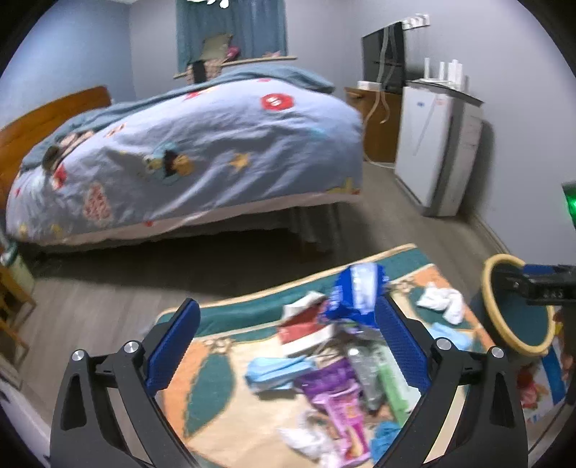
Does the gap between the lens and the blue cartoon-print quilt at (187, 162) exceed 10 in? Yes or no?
yes
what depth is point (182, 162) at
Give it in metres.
Maybe 0.479 m.
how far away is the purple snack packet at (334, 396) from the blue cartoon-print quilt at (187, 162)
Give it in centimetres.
Just about 54.7 cm.
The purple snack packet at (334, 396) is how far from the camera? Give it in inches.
Close to 8.2 in.
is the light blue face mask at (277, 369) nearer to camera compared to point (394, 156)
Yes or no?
yes
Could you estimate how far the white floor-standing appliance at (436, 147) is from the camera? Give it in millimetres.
Its depth is about 704 mm.
